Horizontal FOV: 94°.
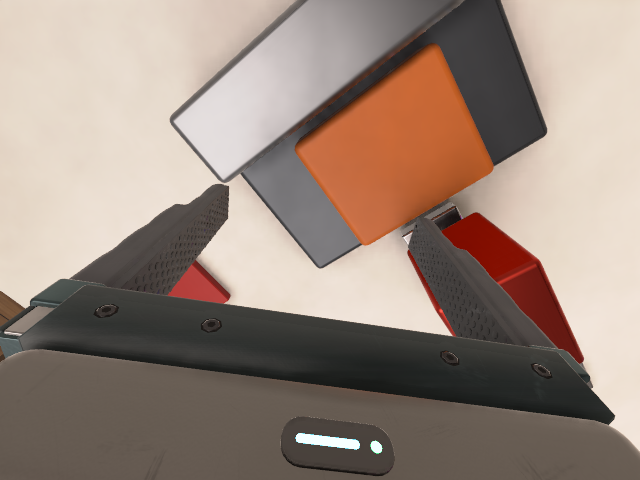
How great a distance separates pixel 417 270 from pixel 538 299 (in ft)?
0.302

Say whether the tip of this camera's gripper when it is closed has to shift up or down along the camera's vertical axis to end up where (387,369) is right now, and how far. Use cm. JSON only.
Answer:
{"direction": "down", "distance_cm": 4.5}

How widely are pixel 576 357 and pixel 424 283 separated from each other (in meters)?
0.133

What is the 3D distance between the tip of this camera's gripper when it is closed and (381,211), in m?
0.135

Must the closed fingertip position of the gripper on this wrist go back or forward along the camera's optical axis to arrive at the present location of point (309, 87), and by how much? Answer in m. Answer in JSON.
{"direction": "forward", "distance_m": 0.057}

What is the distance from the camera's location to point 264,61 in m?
0.257

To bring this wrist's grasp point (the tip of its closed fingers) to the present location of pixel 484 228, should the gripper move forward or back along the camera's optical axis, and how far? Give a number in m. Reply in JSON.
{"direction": "forward", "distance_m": 0.057}

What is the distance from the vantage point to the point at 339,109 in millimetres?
303

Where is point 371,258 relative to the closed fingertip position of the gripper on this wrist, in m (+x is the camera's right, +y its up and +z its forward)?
(0.075, -0.043, 0.234)

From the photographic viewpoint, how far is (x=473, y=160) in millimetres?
299

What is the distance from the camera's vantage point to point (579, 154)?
0.370 meters

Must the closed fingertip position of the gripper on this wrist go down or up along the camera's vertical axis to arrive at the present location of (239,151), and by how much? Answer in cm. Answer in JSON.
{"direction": "up", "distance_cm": 7.0}

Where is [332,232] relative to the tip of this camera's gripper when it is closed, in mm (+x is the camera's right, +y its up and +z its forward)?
(15, -6, 184)

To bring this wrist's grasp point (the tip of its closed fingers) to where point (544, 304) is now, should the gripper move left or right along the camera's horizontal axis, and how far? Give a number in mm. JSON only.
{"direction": "right", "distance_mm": 165}

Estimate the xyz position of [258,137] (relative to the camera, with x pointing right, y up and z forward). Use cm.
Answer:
(-5.8, 9.7, 28.4)

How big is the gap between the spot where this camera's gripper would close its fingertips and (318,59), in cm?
14.6

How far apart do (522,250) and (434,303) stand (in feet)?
0.244

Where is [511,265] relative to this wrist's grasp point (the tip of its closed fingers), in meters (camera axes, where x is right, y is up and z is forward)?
(0.137, -0.034, 0.008)

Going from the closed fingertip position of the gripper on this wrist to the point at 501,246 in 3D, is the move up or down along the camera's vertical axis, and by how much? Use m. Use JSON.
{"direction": "down", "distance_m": 0.021}

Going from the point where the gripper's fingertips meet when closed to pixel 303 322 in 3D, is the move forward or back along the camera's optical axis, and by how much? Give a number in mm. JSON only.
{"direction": "back", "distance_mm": 131}
